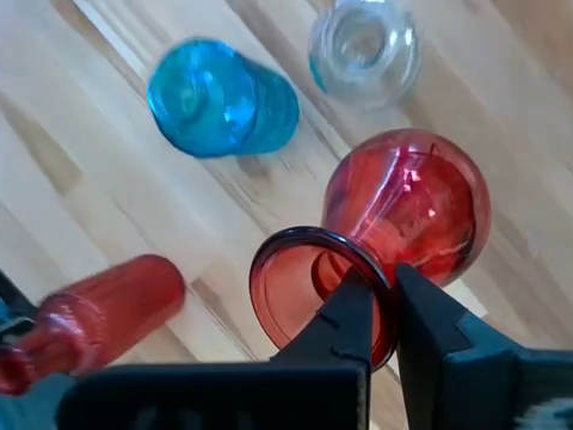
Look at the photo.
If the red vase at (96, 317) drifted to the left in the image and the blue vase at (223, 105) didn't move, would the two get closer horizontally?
No.
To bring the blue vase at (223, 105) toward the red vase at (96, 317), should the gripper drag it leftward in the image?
Yes.
